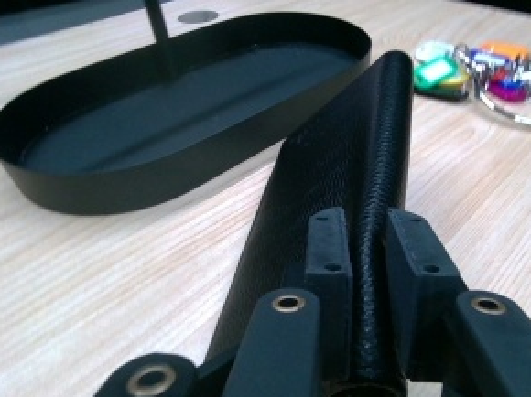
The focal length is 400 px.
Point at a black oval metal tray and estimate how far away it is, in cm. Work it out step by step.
Location: (119, 134)
Edge pixels: (9, 172), (369, 52)
Apparent size = √((369 - 9)² + (172 - 52)²) = 379 px
True size ≈ 27.5 cm
Distance = focal length · true size / apparent size = 400 · 27.5 / 379 = 29.0 cm
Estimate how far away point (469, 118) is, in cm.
30.3
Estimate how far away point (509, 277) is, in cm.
19.4
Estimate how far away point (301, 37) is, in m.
0.402
